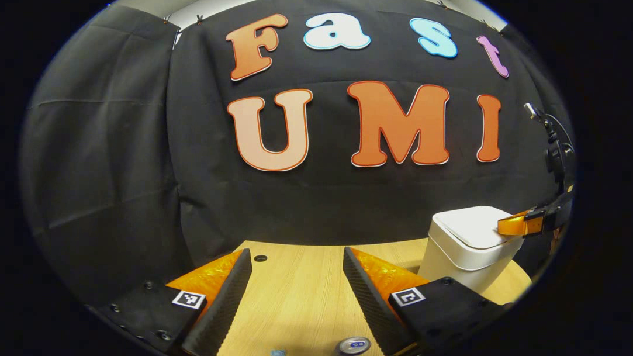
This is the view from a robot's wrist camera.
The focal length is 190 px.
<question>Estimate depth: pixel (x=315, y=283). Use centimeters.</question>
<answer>Approximately 46.8 centimeters.</answer>
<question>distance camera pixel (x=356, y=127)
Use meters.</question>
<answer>The depth is 0.543 meters.</answer>
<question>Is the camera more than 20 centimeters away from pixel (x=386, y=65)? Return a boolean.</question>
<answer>true</answer>
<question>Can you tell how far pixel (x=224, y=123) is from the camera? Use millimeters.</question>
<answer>The depth is 609 millimeters.</answer>
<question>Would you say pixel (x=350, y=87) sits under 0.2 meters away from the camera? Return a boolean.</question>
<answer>false</answer>
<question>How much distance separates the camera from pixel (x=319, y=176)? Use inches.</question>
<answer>23.7 inches, roughly.</answer>
